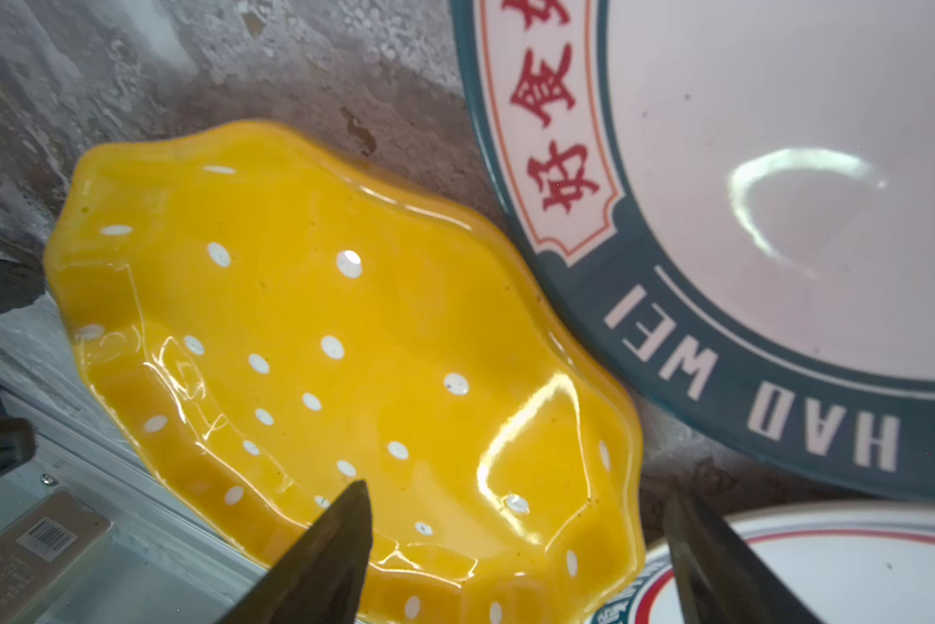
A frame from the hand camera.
Is the lettered plate near (780, 133) within 210 mm of the gripper's fingertips in a straight line? True or false?
True.
To get the lettered plate near (780, 133) over to the yellow plate near (316, 332), would it have to go right or left in the image?
Left.
Picture-wise, does getting the yellow plate near (316, 332) to the lettered plate near (780, 133) require moving it down or up?
Up.
Does the lettered plate near (780, 133) lie farther from the camera than the yellow plate near (316, 332), or closer to it?
Closer.
